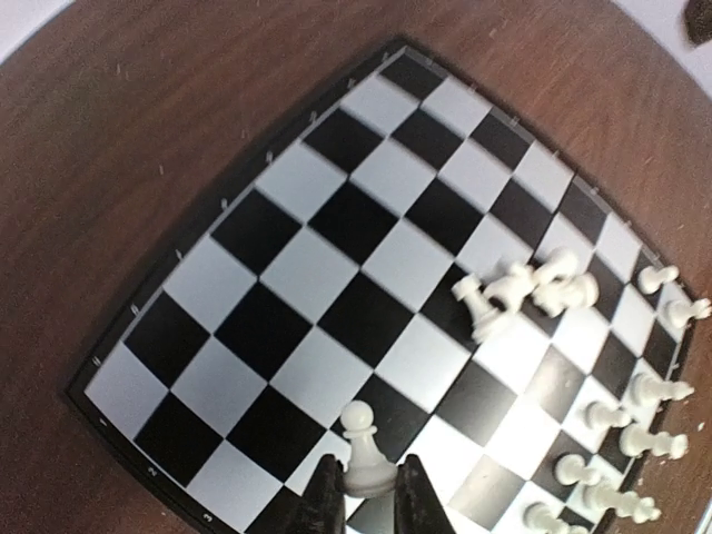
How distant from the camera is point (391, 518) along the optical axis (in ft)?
0.467

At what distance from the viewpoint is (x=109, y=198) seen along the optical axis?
171 millimetres

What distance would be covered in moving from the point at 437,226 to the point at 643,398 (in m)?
0.154

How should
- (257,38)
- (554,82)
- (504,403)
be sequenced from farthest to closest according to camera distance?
(554,82)
(257,38)
(504,403)

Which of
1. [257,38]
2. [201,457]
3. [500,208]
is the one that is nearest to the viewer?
[201,457]

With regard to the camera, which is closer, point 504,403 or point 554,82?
point 504,403

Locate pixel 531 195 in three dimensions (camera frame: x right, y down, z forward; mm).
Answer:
(89, -45, 187)

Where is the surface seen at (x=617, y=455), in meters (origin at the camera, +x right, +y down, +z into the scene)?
(0.141, 0.100, 0.162)

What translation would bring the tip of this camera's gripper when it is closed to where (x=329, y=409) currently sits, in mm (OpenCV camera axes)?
(-16, 2, 57)

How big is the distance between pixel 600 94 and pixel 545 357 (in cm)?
23.0

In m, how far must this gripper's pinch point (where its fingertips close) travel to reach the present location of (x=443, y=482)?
0.076

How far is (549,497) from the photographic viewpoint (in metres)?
0.153

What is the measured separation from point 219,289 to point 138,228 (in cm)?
6.6

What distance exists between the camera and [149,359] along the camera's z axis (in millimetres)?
143

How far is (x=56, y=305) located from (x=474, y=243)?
22.3cm

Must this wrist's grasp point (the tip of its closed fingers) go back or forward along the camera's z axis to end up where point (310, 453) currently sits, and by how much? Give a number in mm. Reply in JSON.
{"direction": "forward", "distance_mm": 52}

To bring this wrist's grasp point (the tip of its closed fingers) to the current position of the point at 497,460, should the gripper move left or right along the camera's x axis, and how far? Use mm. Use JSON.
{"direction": "right", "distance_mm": 60}

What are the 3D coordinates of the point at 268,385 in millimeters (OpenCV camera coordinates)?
(-41, 45, 148)

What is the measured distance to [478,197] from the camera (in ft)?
0.595

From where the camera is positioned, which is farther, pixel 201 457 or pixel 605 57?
pixel 605 57

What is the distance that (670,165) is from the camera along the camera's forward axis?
0.240 m

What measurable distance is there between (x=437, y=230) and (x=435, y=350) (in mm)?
56

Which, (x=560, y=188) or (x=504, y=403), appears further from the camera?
(x=560, y=188)

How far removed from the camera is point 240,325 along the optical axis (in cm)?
15.2

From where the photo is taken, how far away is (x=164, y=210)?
0.174 m

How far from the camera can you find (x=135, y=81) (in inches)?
7.42

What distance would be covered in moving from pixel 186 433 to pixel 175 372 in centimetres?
2.7
